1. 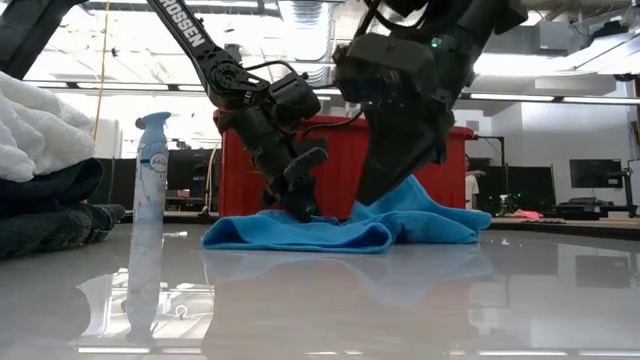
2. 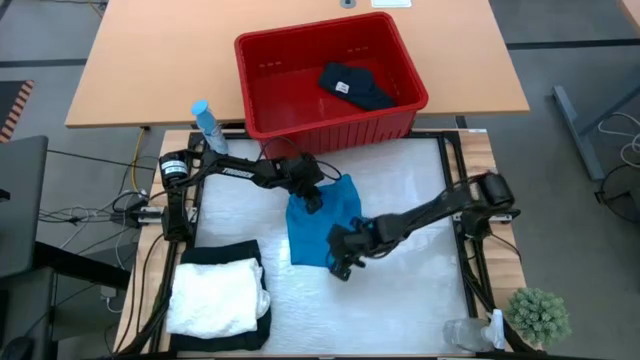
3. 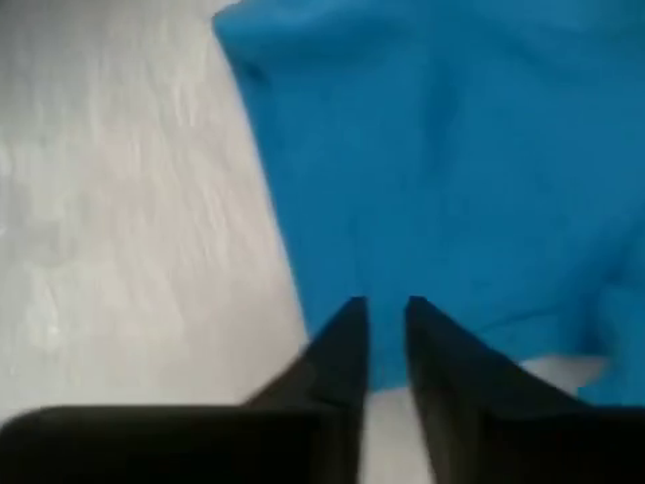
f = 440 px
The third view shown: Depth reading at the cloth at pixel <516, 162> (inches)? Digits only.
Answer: 5.5
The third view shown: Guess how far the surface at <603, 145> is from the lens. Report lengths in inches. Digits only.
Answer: 5.3
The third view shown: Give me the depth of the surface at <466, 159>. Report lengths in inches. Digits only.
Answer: 5.6
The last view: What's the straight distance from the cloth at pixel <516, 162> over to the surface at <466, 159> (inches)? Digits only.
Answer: 0.6
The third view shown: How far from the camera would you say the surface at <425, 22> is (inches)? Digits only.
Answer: 5.9
